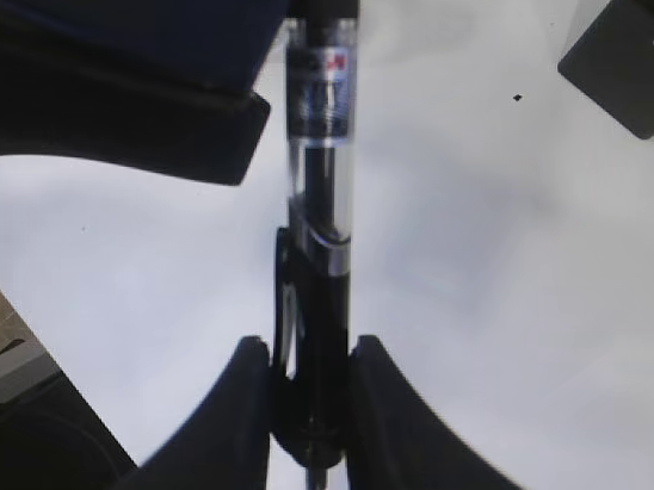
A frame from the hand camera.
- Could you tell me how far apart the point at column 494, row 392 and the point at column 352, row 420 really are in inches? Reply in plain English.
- The point at column 494, row 392 and the point at column 352, row 420 are 11.6 inches apart.
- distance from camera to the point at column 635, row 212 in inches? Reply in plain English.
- The camera is separated from the point at column 635, row 212 by 14.9 inches.
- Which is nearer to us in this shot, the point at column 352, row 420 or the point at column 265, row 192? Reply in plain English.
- Depth-wise, of the point at column 352, row 420 and the point at column 265, row 192, the nearer is the point at column 352, row 420.
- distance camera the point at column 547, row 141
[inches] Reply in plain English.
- The distance between the camera and the point at column 547, row 141 comes out to 15.2 inches.
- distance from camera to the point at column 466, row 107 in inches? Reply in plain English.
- From the lens, the point at column 466, row 107 is about 15.5 inches away.
